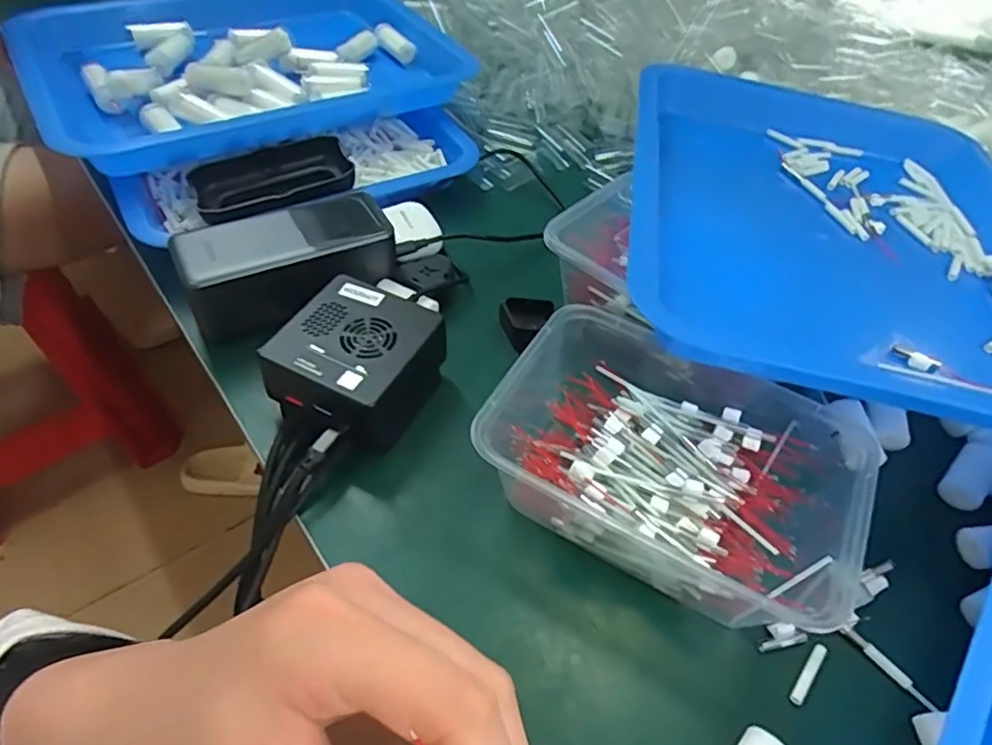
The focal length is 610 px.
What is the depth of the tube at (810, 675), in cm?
27.6
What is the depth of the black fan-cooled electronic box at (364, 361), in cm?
34.6
